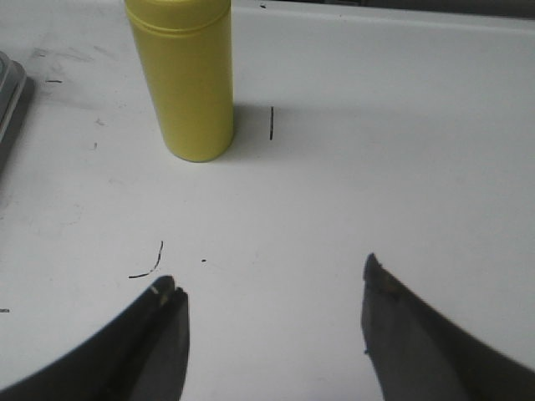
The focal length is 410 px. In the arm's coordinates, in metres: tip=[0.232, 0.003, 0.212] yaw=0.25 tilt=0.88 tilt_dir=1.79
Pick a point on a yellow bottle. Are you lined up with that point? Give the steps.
Yellow bottle: pixel (180, 35)
Spot straight below the gripper: (265, 377)
Error right in the picture ≈ -0.048 m
Error up in the picture ≈ 0.162 m
Picture right, in the arm's axes = (cos(yaw), sin(yaw)) = (cos(0.25), sin(0.25)) = (0.969, 0.247)
Picture up, in the arm's axes = (-sin(yaw), cos(yaw)) = (-0.247, 0.969)
Move = error right · picture right + error up · picture up = -0.048 · (0.969, 0.247) + 0.162 · (-0.247, 0.969) = (-0.087, 0.145) m
Goal = tip + move = (0.232, 0.003) + (-0.087, 0.145) = (0.145, 0.148) m
Distance to move = √((-0.087)² + 0.145²) = 0.169 m
Lined up (within 0.02 m)? 0.169 ≥ 0.02, so no
